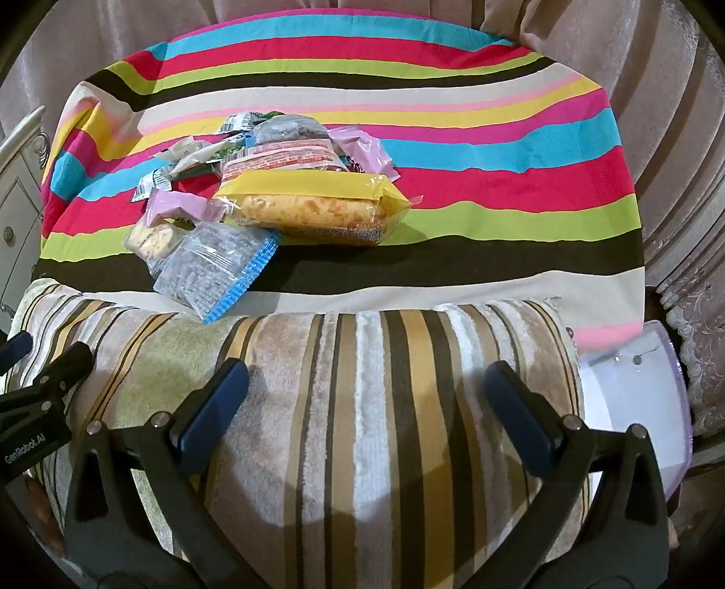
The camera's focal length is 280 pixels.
In this image, the depth of the surface at (335, 70) is roughly 14.8 inches.
The image puts the surface at (140, 187) at a depth of 8.6 inches.
The distance from the surface at (451, 189) to the surface at (437, 160) is 2.1 inches.
In the depth comparison of the surface at (516, 97) and the surface at (326, 62), the closer one is the surface at (516, 97).
The estimated depth of the surface at (255, 422) from the camera is 3.8 inches.
In camera coordinates, the surface at (451, 189) has a depth of 10.2 inches.
The surface at (335, 70) and the surface at (140, 187) sit about 14.4 inches from each other.
